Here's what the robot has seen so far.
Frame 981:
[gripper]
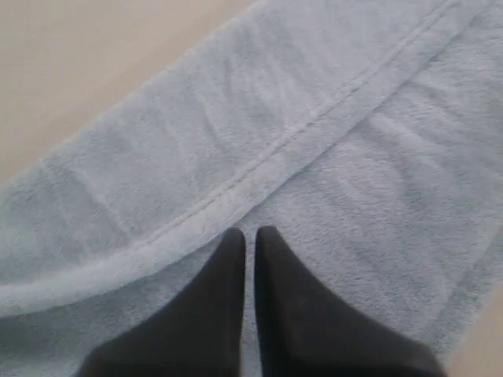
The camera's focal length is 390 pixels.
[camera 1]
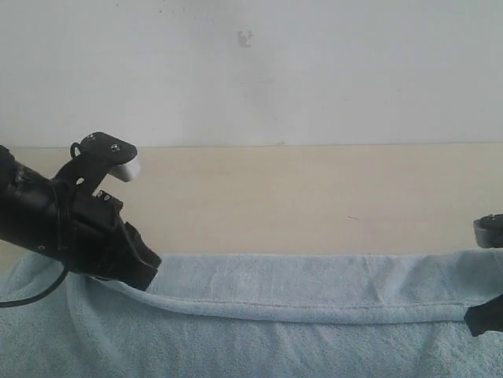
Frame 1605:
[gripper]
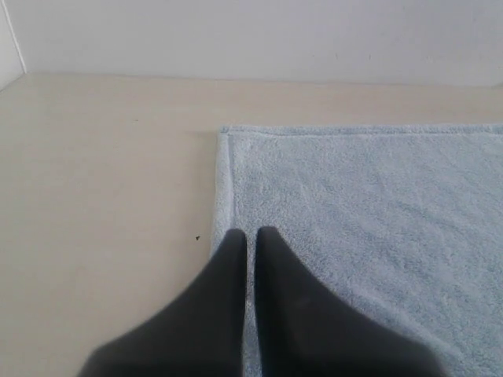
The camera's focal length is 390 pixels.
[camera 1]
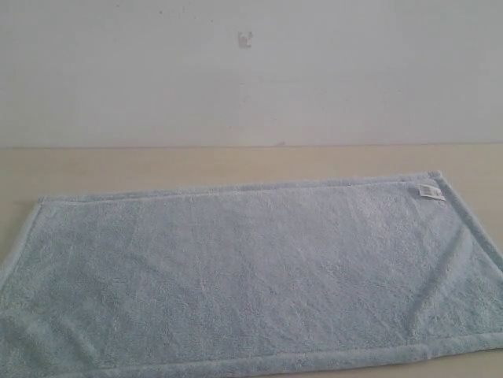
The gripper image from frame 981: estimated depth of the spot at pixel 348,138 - 263 mm
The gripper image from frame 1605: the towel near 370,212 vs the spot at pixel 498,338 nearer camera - The spot at pixel 498,338
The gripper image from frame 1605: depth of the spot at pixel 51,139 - 509 mm
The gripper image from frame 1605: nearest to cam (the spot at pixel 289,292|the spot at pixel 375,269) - The spot at pixel 289,292
